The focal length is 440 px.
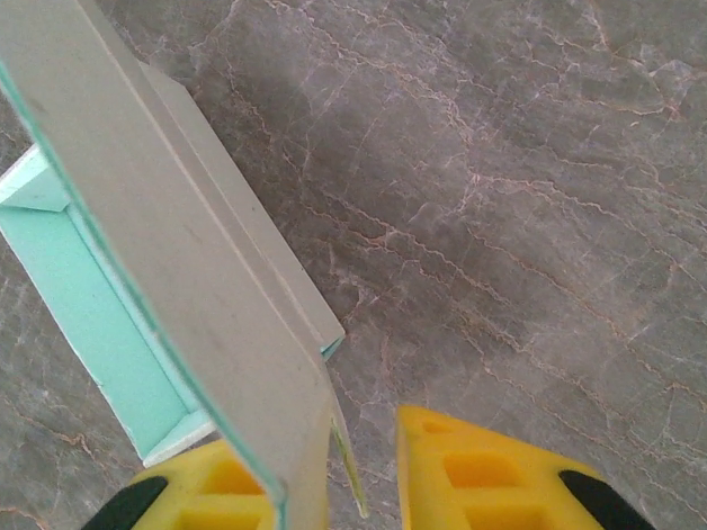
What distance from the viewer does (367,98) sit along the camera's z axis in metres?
0.202

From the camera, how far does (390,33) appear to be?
0.197 metres

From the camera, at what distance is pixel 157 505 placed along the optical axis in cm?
5.9

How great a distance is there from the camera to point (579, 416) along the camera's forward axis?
19.1 centimetres

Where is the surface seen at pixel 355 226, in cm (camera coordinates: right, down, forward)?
(0.1, -1.8, 20.9)

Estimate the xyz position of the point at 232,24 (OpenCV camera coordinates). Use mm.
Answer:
(-60, -119, 215)

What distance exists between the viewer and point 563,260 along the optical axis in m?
0.188

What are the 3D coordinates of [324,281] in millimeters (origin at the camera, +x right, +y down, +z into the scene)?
(-14, 8, 214)

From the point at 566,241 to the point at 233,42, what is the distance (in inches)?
7.22

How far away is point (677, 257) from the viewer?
17.7 centimetres

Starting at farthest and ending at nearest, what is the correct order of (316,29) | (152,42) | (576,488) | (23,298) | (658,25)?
(23,298) > (152,42) > (316,29) > (658,25) > (576,488)

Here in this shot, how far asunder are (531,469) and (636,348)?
0.150m

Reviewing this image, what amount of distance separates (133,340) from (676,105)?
270 millimetres

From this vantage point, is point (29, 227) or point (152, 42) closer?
point (29, 227)

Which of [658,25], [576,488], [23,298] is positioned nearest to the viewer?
[576,488]

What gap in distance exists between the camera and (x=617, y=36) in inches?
6.91

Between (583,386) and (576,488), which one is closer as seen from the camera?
(576,488)

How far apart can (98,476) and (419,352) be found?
205 mm

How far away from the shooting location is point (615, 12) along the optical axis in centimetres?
17.5

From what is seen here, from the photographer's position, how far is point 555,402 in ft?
0.633

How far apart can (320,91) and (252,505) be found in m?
0.187

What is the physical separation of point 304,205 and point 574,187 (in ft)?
0.397

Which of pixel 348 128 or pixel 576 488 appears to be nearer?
pixel 576 488
